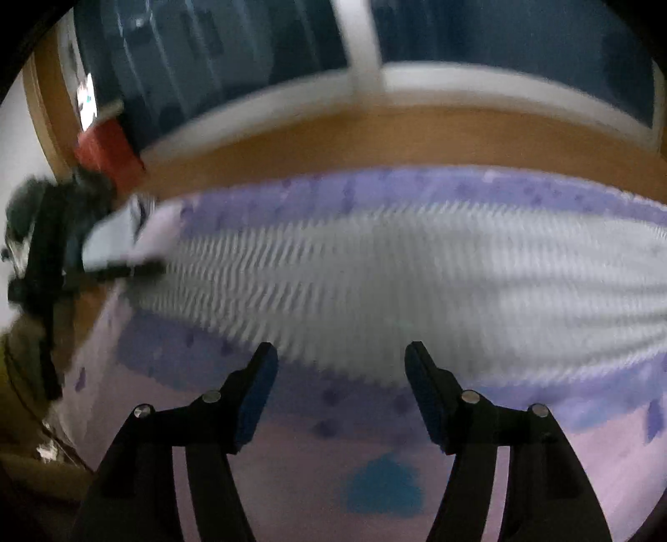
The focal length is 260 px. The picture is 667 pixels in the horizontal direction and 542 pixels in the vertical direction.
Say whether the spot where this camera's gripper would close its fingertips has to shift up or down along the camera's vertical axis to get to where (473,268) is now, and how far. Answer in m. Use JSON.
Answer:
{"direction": "up", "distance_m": 0.046}

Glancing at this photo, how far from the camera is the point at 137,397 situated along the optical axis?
0.460 feet

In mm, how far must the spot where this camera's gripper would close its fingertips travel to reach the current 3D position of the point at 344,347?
23

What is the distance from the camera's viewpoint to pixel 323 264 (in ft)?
0.653

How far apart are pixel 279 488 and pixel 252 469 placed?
1.9 centimetres

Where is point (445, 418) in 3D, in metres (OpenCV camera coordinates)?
(0.035, 0.044, 0.068)

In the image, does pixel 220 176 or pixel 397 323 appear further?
pixel 220 176

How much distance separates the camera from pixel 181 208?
12.36 inches

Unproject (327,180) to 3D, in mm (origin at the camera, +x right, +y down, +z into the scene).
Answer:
(-11, -119, 289)

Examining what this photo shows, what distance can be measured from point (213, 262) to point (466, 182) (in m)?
0.286

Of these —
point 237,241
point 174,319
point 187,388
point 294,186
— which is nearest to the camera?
point 187,388

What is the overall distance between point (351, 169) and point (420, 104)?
164 mm

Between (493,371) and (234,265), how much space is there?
0.705 ft

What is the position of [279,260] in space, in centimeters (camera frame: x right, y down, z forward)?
(-4.7, -1.7, 21.0)

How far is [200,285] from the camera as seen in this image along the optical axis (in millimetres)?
207

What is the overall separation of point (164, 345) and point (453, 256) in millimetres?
242

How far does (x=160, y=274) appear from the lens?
0.229 metres

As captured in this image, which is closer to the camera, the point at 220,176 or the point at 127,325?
the point at 127,325

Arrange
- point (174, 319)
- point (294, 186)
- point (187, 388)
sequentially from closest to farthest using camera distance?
point (187, 388)
point (174, 319)
point (294, 186)

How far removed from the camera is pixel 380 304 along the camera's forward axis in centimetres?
16.8

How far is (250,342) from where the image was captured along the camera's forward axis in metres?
0.163

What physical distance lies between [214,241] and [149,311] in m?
0.100

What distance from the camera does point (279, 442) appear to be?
0.118 m

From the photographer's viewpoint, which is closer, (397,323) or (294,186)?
(397,323)

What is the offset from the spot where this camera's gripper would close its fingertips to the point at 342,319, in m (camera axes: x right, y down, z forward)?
(0.003, -0.012, 0.035)

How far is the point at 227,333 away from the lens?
0.559 ft

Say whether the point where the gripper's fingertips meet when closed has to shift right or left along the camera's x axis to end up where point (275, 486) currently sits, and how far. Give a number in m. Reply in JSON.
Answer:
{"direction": "left", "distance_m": 0.033}
